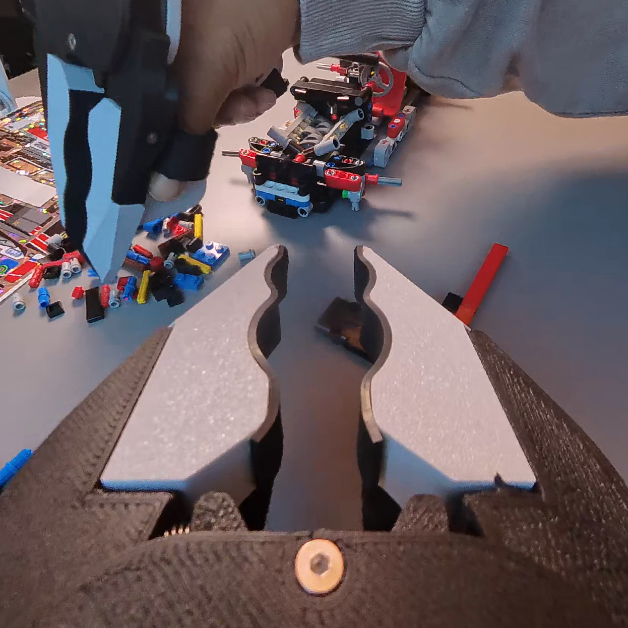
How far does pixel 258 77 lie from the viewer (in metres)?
0.19

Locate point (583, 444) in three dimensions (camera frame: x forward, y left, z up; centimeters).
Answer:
(7.0, -4.6, -2.2)

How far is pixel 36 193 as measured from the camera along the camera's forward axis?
0.29 meters

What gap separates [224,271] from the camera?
24.2cm

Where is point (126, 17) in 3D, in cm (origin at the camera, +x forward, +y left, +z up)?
(13.4, 6.4, 10.3)

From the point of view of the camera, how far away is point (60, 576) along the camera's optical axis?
56 millimetres

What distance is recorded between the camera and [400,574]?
0.169 ft

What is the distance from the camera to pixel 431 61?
18.9 cm

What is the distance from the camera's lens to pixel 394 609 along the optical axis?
0.160ft

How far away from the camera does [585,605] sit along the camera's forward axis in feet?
0.16

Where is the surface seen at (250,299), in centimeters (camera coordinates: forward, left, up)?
(10.5, 1.6, 0.4)

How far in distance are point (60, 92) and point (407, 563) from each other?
0.737ft

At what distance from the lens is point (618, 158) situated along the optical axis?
27.7 cm
